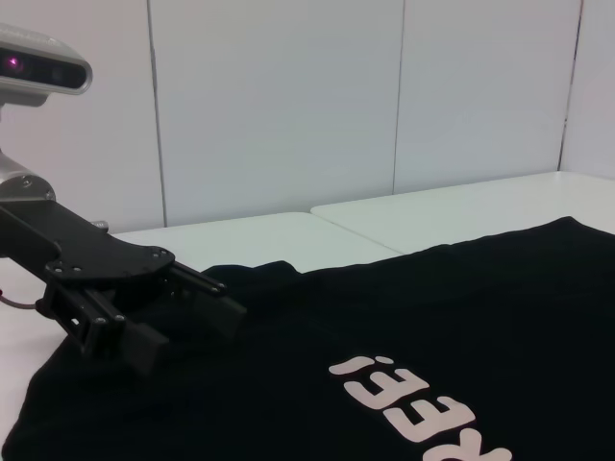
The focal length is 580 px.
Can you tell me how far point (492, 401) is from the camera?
0.390 metres

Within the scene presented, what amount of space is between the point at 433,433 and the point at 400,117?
69.2 cm

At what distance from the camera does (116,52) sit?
725 millimetres

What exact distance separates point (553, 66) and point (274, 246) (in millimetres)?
701

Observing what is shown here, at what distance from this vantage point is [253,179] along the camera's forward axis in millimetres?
868

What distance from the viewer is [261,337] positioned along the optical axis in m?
0.470

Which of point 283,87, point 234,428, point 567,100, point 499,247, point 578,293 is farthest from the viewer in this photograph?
point 567,100

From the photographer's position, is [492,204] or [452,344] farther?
[492,204]

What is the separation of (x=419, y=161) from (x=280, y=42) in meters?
0.334

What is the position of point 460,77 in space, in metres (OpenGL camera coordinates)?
(0.252, 0.265, -1.002)

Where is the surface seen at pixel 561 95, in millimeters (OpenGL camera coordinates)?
(477, 262, -1131)

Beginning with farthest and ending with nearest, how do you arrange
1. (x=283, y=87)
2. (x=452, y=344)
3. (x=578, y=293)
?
(x=283, y=87) → (x=578, y=293) → (x=452, y=344)

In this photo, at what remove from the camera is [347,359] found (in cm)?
44.0

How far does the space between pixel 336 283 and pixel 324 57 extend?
41.8 cm

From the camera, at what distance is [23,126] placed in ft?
2.297

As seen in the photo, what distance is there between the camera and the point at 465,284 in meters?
0.598

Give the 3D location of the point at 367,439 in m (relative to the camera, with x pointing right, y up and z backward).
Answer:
(0.032, -0.124, -0.348)

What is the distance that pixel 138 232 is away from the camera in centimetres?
78.2

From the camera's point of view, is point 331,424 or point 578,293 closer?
point 331,424

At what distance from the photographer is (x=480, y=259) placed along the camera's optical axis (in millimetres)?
671

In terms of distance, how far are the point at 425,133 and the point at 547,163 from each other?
0.325 meters

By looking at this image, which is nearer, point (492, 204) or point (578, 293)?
point (578, 293)

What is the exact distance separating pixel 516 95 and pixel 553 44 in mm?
115
